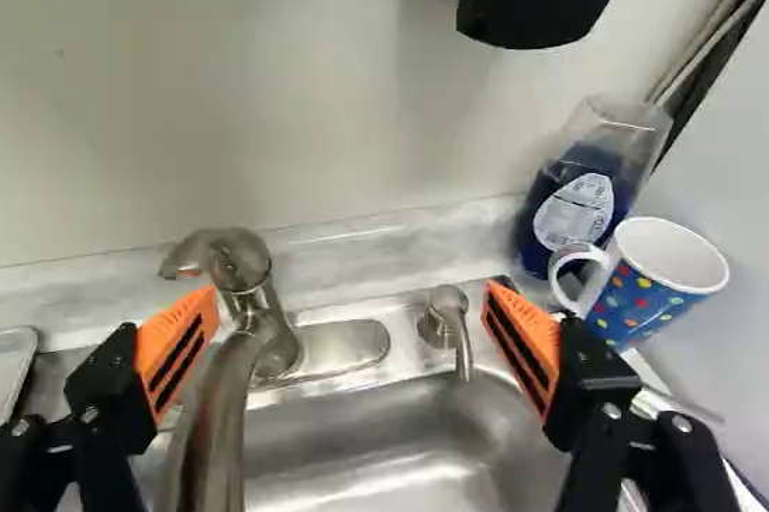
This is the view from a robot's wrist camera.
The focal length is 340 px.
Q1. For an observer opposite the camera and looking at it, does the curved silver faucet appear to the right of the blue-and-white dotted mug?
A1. Yes

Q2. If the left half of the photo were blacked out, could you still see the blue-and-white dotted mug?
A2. Yes

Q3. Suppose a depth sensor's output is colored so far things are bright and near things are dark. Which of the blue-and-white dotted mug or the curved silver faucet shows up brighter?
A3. The blue-and-white dotted mug

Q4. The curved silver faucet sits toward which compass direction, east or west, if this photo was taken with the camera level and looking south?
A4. East

